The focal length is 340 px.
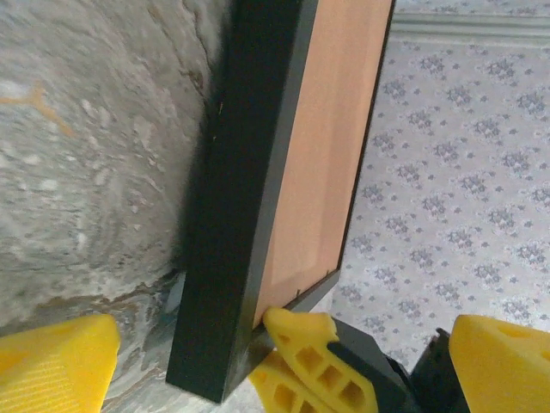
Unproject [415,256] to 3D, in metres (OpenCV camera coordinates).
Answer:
(0.295, 0.108, 0.727)

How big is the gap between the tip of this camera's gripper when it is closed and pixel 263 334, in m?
0.075

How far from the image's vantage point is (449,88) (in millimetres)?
693

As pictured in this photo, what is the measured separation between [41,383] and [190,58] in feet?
0.353

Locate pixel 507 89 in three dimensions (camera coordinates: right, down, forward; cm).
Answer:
(45.2, -23.1, 66.0)

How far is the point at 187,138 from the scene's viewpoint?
0.436ft

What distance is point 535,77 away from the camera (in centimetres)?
64.4

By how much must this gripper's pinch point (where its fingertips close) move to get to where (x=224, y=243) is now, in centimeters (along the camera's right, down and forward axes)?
(-2.2, -2.1, 3.7)

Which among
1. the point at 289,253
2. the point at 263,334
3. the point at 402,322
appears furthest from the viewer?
the point at 402,322

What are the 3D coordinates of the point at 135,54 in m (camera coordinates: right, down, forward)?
(-0.043, -0.045, 0.099)

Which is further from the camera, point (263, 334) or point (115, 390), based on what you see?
point (263, 334)

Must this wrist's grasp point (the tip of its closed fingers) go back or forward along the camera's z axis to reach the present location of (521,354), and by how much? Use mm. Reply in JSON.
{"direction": "back", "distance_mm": 26}

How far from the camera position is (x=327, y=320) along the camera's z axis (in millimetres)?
173

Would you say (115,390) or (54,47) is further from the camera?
(115,390)

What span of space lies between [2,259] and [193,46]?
9.1 cm

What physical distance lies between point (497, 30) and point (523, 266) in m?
0.462

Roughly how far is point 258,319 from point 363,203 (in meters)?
0.627

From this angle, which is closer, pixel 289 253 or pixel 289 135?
pixel 289 135

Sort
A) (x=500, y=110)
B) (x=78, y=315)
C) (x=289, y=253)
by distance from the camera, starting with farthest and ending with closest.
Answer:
(x=500, y=110) > (x=289, y=253) > (x=78, y=315)

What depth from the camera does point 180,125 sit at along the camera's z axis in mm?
127

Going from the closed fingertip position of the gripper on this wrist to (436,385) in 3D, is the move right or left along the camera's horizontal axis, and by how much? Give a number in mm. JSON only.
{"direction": "right", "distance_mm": 70}

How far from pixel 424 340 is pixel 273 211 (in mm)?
725

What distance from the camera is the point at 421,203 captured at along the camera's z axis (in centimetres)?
71.9

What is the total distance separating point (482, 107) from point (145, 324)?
0.756 meters

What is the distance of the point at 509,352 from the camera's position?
0.230 ft

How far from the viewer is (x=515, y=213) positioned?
2.178ft

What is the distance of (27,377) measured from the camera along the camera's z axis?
0.062 metres
